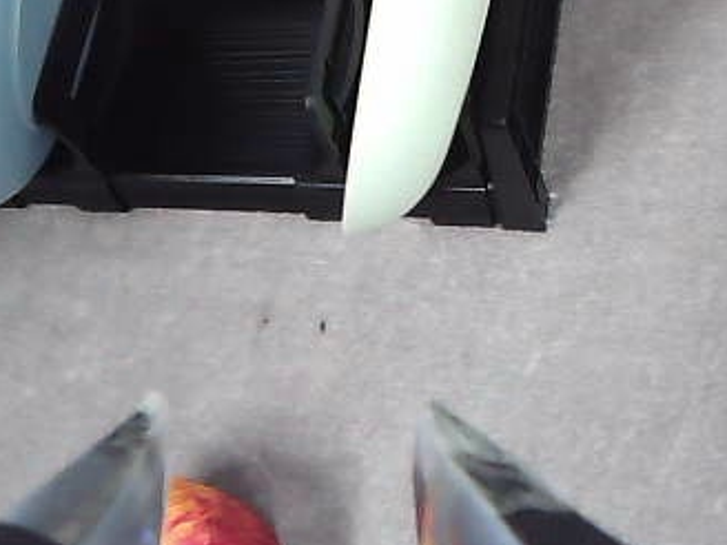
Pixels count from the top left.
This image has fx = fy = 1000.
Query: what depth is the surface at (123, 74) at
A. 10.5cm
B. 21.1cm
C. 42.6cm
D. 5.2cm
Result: C. 42.6cm
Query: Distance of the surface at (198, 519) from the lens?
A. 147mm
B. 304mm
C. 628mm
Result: B. 304mm
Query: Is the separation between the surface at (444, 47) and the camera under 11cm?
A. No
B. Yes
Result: A. No
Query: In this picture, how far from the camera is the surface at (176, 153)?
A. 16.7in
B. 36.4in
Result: A. 16.7in
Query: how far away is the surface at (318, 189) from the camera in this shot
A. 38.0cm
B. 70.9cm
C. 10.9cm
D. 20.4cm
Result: A. 38.0cm
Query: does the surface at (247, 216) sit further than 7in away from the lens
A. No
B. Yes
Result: B. Yes
